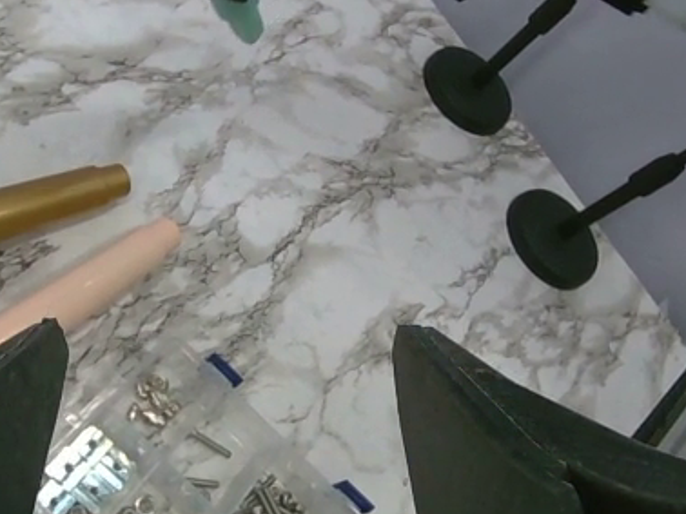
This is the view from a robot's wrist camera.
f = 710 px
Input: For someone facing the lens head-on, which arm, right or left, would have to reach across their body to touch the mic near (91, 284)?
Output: Left
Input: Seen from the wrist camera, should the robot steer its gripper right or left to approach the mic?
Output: Left
